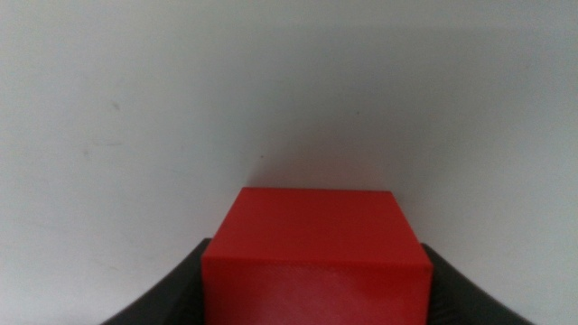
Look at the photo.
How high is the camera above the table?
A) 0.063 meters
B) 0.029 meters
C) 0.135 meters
C)

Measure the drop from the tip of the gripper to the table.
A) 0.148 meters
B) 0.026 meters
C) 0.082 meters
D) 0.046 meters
B)

